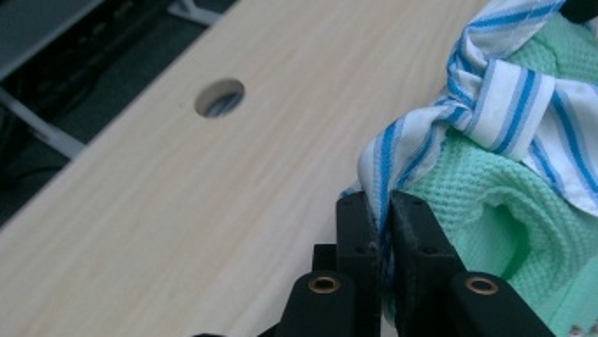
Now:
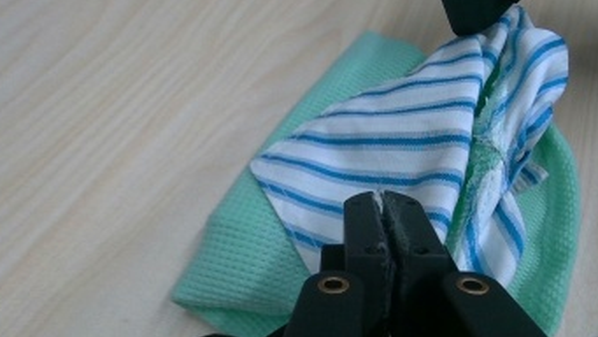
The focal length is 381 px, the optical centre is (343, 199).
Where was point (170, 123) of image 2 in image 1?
hidden
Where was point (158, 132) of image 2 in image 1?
hidden
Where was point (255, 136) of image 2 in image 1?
hidden
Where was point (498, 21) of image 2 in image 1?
moved
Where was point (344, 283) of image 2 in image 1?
on the gripper
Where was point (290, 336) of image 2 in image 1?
on the gripper
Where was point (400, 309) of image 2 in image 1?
on the gripper
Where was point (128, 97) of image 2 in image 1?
hidden
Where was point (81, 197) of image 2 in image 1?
out of view
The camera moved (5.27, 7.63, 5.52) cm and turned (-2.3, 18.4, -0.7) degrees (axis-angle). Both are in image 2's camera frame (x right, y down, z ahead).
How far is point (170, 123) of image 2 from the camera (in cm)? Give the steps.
Same point in image 1: hidden, so can't triangulate
Estimated depth ≈ 18.3 cm
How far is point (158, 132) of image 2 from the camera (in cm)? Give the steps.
Same point in image 1: hidden, so can't triangulate
Estimated depth ≈ 18.0 cm
